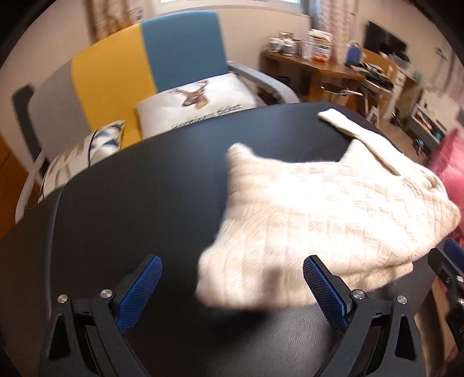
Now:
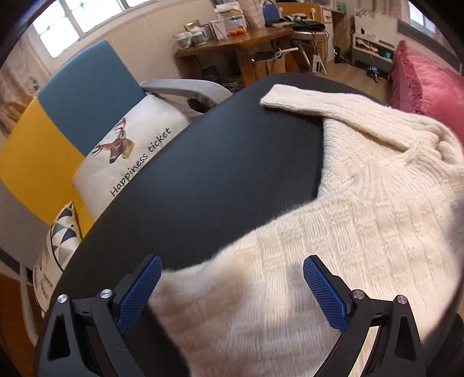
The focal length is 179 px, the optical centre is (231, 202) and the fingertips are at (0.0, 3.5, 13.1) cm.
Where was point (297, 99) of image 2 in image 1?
[342, 122]
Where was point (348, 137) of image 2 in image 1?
[363, 153]
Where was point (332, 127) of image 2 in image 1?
[356, 144]
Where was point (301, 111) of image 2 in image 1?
[341, 129]
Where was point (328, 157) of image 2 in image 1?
[343, 159]
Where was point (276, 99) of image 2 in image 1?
[328, 116]
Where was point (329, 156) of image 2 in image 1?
[344, 158]
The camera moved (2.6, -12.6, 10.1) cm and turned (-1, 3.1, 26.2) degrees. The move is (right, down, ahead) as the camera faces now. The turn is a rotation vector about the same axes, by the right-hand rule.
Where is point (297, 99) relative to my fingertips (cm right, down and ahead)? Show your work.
Same point in image 1: (342, 122)
Lens distortion: too large to triangulate
Depth ≈ 24.9 cm
Right of the camera ≈ 11.2 cm
Down from the camera ≈ -17.3 cm
From the fingertips = (right, down, depth) - fingertips = (11.2, -17.3, 24.9) - (0.0, 3.5, 13.1) = (11.2, -20.8, 11.8) cm
Is that point where the fingertips would close? no
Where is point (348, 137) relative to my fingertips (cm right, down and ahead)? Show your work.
Same point in image 1: (363, 153)
Lens distortion: too large to triangulate
Depth ≈ 18.3 cm
Right of the camera ≈ 15.2 cm
Down from the camera ≈ -8.5 cm
From the fingertips = (right, down, depth) - fingertips = (15.2, -8.5, 18.3) - (0.0, 3.5, 13.1) = (15.2, -12.0, 5.2) cm
Is that point where the fingertips would close? no
